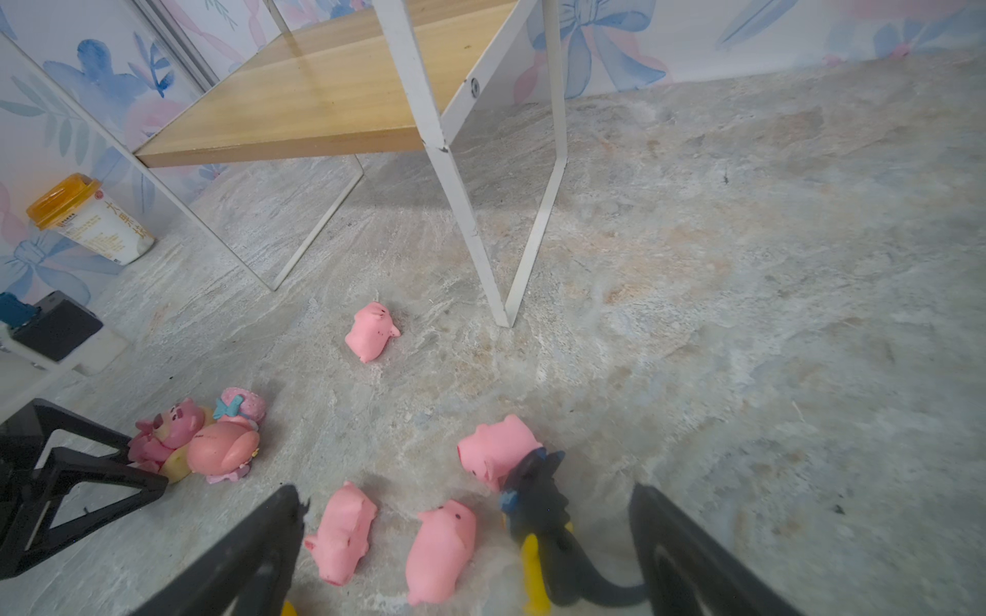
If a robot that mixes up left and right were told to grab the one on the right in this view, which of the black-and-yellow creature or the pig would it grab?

the pig

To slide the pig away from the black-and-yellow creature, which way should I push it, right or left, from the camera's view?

left

